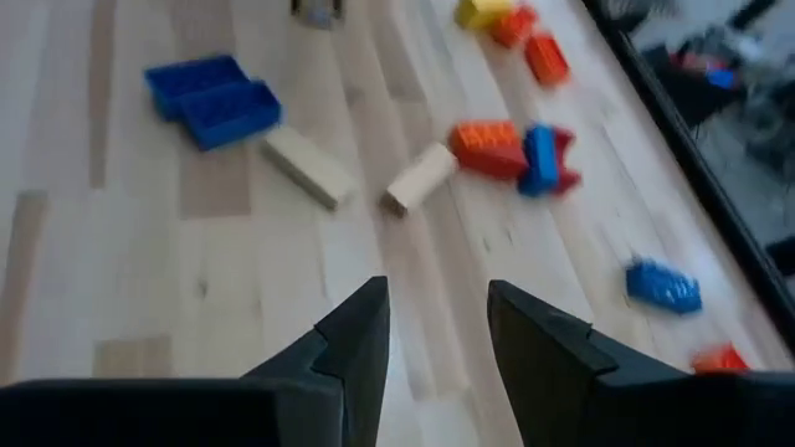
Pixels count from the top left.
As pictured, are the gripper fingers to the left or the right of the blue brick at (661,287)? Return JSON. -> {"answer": "left"}
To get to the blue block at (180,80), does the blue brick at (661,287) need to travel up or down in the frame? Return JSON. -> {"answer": "up"}
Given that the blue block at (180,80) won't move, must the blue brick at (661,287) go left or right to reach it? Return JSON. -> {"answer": "left"}
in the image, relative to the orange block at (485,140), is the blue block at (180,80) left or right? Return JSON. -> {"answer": "left"}
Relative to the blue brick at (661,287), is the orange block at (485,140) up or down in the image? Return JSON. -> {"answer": "up"}
